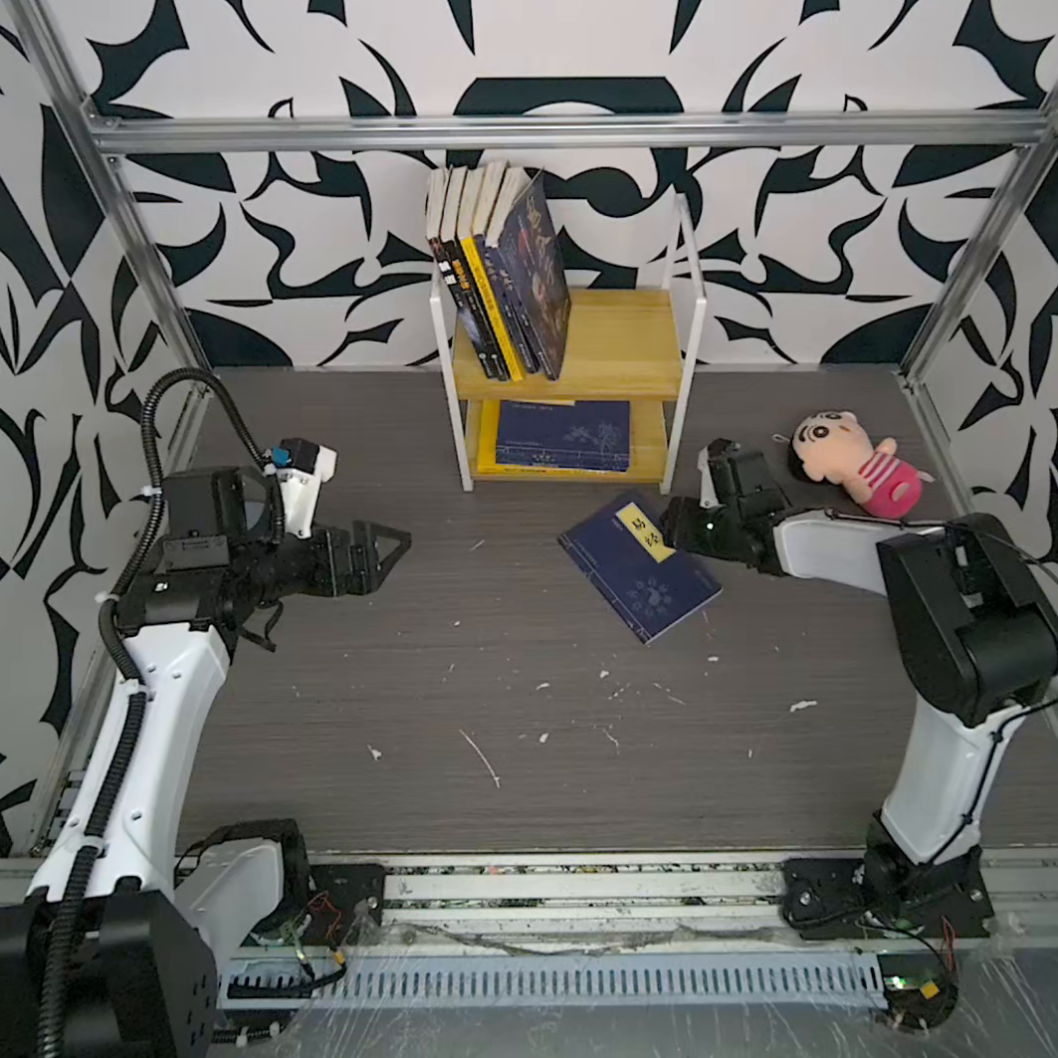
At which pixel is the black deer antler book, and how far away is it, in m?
(480, 315), 0.860 m
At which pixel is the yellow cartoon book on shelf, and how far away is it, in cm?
(489, 460), 106.3 cm
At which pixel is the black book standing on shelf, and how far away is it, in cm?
(441, 249), 80.0 cm
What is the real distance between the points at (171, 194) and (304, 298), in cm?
23.5
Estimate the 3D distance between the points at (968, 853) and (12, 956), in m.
0.702
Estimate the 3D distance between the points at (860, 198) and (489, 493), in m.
0.663
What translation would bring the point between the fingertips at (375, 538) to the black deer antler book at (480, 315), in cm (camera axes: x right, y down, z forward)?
10.6, -24.7, 6.6
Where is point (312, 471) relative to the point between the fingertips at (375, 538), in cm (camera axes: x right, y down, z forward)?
-4.5, -7.4, -7.6
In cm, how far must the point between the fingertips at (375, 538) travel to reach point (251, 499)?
16.6
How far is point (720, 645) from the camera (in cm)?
94.4
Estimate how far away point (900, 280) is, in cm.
115.8
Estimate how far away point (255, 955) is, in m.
0.729
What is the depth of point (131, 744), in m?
0.460
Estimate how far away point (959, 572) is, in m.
0.585
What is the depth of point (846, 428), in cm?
105.9
